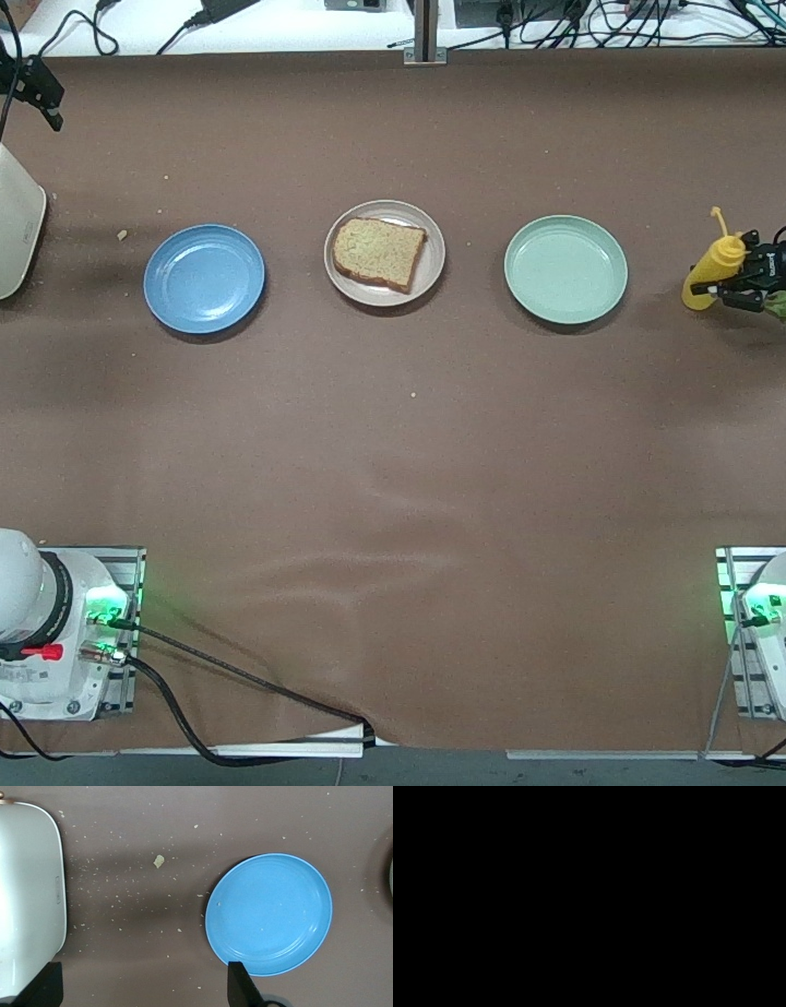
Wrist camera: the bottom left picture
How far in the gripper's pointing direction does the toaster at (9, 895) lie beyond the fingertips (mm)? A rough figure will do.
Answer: 98
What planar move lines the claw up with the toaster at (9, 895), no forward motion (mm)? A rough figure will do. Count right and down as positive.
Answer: [-134, -22]
